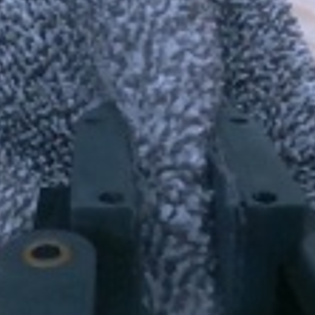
For this image, determine the depth of the surface at (171,276).
A: 14.9 cm
B: 8.3 cm
C: 47.9 cm
D: 26.7 cm
B: 8.3 cm
For this image, determine the depth of the surface at (98,126).
A: 6.0 cm
B: 8.8 cm
B: 8.8 cm
For this image, determine the depth of the folded grey terry cloth seen at (132,18).
A: 13.8 cm
B: 9.1 cm
C: 6.0 cm
B: 9.1 cm
For this image, determine the depth of the surface at (228,49).
A: 2.4 cm
B: 11.3 cm
C: 5.2 cm
B: 11.3 cm
For this image, determine the depth of the surface at (35,182).
A: 6.4 cm
B: 9.4 cm
B: 9.4 cm
For this image, determine the depth of the surface at (126,194).
A: 20.3 cm
B: 7.5 cm
C: 4.6 cm
D: 12.4 cm
B: 7.5 cm
Checking: how far is the surface at (126,194) from the folded grey terry cloth seen at (132,18)?
A: 3.0 cm
B: 1.5 cm
A: 3.0 cm
